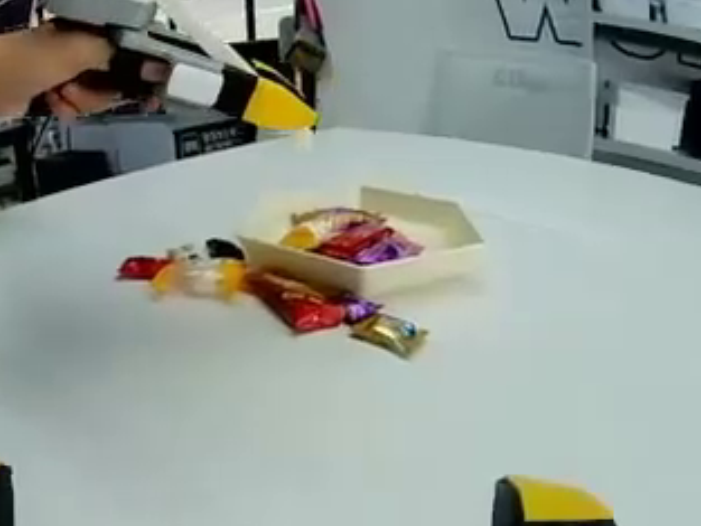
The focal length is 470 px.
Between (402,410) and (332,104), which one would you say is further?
(332,104)

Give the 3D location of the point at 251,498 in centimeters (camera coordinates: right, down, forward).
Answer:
(-3.7, 9.8, 17.6)

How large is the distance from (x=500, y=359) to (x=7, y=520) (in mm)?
265

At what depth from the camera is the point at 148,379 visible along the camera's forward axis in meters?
0.245

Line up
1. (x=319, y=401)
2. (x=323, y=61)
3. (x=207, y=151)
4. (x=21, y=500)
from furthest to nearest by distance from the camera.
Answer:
(x=323, y=61), (x=207, y=151), (x=319, y=401), (x=21, y=500)

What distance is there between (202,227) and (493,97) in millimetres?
941

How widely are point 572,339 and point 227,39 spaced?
161.30 inches

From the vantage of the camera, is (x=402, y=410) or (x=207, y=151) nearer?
(x=402, y=410)

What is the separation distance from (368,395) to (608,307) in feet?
0.744

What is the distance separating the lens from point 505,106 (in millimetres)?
1138

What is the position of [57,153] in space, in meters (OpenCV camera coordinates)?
(-1.662, -0.655, 2.300)

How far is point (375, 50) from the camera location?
2.605m

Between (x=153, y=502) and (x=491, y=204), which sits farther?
(x=491, y=204)

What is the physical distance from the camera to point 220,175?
2.394ft

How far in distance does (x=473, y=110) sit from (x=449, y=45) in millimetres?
1566

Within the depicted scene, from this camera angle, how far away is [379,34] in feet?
8.433

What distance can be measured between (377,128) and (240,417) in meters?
2.691

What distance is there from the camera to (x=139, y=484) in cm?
17.3

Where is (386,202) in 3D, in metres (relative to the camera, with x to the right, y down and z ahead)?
(0.039, -0.063, 0.497)

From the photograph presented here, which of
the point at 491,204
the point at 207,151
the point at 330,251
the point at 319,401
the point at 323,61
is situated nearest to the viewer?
the point at 319,401

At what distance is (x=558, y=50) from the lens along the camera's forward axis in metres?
2.281

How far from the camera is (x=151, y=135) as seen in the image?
216.9 centimetres

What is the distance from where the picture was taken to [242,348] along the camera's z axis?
282 millimetres
